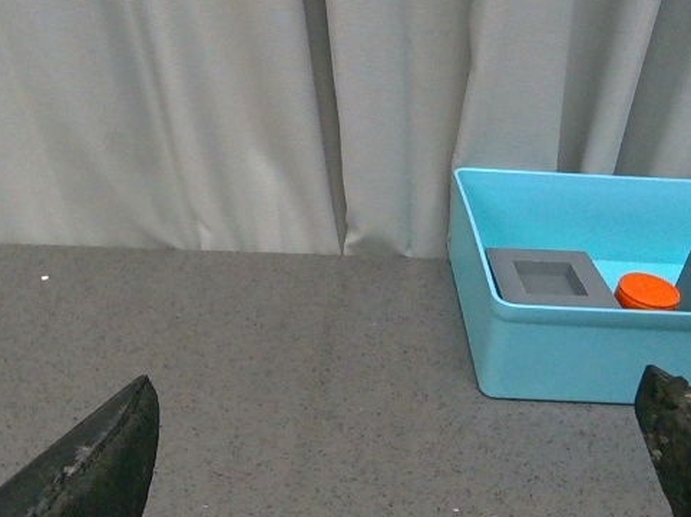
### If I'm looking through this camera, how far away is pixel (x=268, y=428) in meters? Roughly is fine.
0.43m

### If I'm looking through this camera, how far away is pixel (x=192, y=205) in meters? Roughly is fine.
0.63m

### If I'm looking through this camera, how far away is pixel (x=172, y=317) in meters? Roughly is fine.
0.54m

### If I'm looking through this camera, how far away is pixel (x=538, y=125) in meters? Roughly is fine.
0.58m

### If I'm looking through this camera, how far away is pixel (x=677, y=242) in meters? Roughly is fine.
0.64m

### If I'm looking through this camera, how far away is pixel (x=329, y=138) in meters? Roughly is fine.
0.60m

